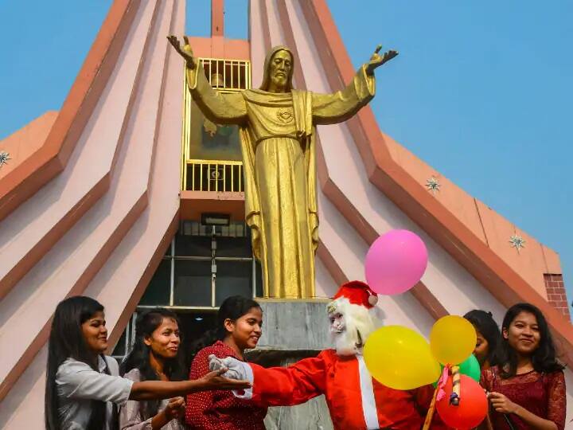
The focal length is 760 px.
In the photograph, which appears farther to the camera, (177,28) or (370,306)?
(177,28)

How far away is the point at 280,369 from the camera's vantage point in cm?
312

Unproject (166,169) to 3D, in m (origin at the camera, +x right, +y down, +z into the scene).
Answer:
(-1.64, -0.63, 10.38)

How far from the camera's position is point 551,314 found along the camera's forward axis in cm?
863

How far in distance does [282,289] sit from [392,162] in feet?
15.7

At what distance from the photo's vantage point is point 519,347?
322 centimetres

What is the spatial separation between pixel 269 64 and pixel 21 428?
16.8 feet

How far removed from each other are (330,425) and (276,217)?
5.75 feet

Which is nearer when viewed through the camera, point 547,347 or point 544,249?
point 547,347

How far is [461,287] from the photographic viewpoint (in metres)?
9.41

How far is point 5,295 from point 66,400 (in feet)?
20.1

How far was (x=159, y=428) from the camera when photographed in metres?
3.05

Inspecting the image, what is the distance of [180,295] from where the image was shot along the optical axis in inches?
415

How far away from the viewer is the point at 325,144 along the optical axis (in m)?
10.1

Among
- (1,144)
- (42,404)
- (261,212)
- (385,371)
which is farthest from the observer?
(1,144)

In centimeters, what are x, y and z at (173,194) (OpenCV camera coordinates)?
(-152, -27, 1020)

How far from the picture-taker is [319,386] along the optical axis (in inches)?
125

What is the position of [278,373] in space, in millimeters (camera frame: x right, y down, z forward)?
(-34, 642, 3068)

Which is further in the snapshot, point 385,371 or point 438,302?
point 438,302

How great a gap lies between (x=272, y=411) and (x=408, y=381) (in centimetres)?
113

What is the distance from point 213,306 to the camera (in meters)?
10.5

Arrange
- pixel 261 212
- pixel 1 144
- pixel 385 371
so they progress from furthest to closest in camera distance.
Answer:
pixel 1 144
pixel 261 212
pixel 385 371

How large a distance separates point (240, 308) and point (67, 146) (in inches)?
240
